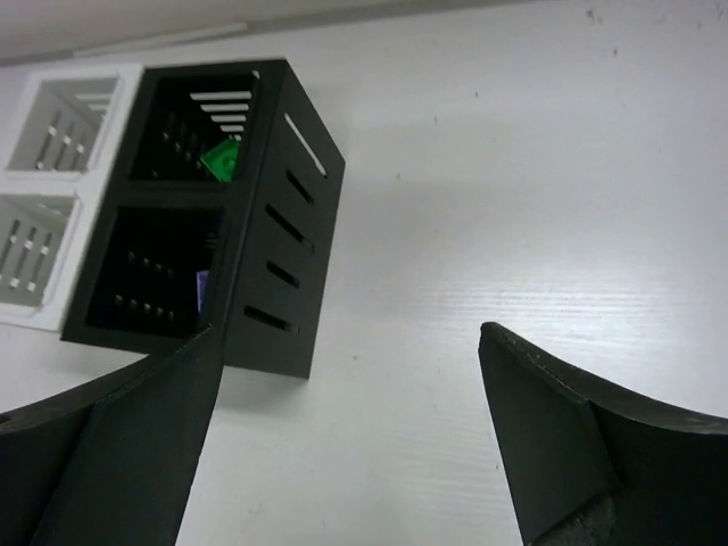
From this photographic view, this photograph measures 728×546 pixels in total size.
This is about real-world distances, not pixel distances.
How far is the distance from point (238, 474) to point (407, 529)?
134 millimetres

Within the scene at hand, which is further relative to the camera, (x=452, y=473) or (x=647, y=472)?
(x=452, y=473)

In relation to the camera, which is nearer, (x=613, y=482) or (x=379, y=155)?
(x=613, y=482)

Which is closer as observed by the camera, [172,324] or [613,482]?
[613,482]

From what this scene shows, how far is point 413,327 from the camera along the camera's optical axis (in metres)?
0.340

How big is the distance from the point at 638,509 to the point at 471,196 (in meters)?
0.313

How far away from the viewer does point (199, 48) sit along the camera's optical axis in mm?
489

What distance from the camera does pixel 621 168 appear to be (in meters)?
0.334

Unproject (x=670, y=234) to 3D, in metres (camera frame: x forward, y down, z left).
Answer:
(0.313, -0.029, -0.214)

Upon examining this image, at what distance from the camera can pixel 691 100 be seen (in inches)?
13.22

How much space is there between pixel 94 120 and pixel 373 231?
0.245 m

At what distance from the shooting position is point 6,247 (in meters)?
0.316

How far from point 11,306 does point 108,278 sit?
6.6cm

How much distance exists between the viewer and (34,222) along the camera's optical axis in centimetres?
33.2

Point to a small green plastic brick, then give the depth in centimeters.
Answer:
[223,159], 33.8 centimeters

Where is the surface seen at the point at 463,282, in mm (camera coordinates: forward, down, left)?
(340, 5, -73)

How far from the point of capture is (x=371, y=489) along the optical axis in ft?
1.034

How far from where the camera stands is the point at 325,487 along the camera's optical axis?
32.3 cm
